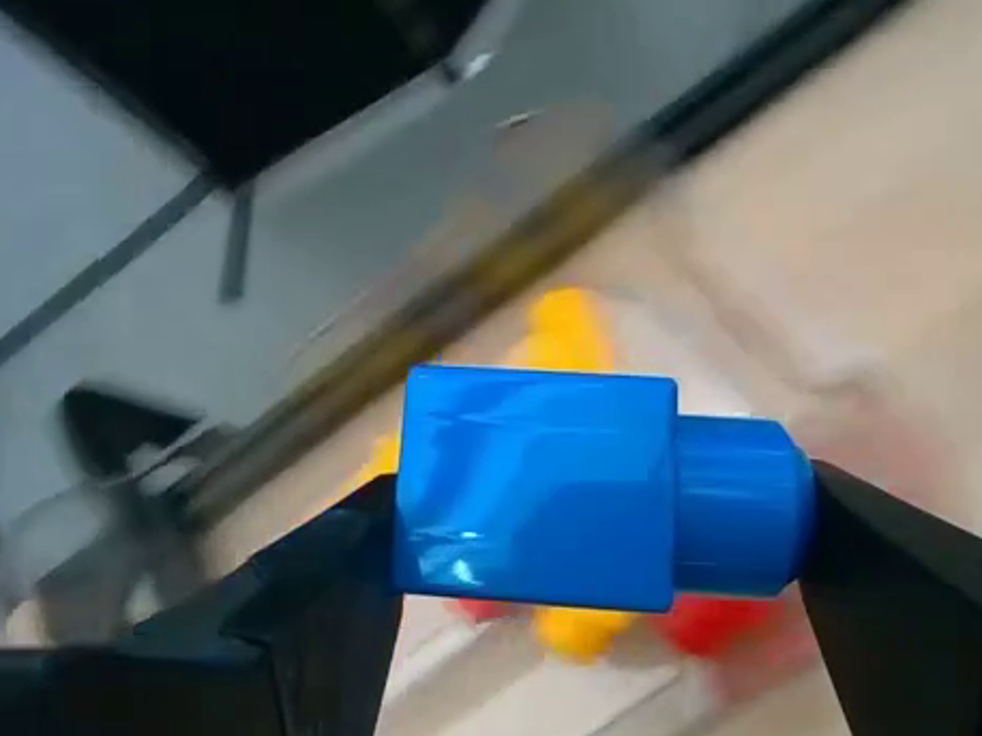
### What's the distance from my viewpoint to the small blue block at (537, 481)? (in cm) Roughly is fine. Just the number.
9

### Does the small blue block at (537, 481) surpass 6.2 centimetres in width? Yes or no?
No.

